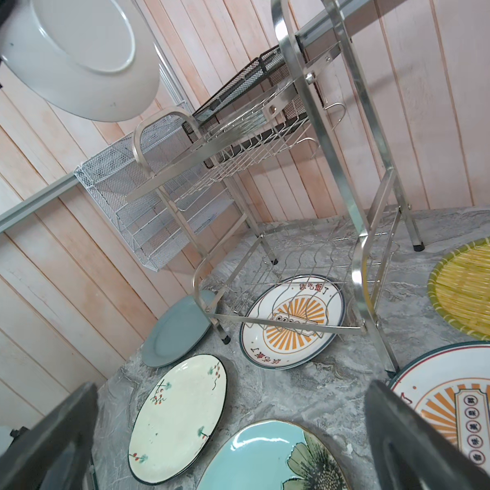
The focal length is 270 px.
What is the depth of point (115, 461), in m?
0.490
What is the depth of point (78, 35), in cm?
29.5
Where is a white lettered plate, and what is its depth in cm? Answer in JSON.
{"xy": [304, 300], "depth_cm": 54.0}
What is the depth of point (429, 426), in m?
0.074
